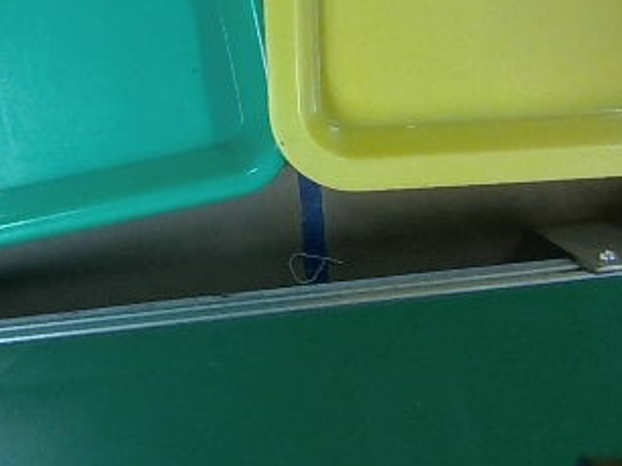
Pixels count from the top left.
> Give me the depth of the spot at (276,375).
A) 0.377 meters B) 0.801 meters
A
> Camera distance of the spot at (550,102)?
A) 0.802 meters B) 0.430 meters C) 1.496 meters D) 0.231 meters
B
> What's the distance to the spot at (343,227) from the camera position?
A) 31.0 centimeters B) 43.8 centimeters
B
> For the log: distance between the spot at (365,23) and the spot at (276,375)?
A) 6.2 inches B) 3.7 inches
A
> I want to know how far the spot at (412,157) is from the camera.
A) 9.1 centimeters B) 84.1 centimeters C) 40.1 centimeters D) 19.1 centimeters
C
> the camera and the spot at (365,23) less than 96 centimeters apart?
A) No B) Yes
B
